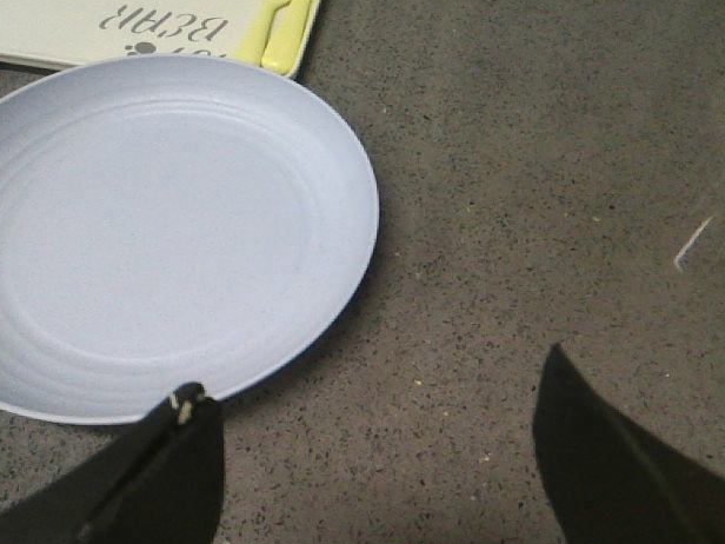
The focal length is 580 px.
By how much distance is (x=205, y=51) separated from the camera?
0.393 metres

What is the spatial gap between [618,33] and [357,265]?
1.012 feet

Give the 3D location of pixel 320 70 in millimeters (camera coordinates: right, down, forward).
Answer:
(-29, -138, 394)

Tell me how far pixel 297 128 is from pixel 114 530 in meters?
0.289

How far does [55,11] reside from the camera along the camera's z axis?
405 millimetres

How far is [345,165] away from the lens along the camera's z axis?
0.317 metres

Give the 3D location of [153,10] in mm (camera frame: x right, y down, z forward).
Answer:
(-149, -187, 413)

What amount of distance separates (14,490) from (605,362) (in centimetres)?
26.8

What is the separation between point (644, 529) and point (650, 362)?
0.776 feet

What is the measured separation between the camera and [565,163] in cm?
35.8

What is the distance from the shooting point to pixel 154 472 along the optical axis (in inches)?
3.40

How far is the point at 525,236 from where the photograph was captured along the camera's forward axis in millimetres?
325

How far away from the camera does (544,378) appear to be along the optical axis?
11.2cm

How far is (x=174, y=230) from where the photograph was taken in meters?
0.310

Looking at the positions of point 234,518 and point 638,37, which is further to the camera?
point 638,37

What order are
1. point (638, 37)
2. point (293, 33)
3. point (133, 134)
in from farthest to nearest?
point (638, 37)
point (293, 33)
point (133, 134)

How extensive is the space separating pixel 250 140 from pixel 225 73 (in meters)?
0.043

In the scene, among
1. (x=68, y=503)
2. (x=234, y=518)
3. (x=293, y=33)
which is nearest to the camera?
(x=68, y=503)

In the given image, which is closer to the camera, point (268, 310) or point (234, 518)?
point (234, 518)

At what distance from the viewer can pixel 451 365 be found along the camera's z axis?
0.280 metres

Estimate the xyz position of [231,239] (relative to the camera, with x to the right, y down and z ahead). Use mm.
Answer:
(-70, -17, 308)

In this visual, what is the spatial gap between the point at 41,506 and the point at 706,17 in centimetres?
54.4

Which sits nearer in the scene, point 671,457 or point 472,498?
point 671,457
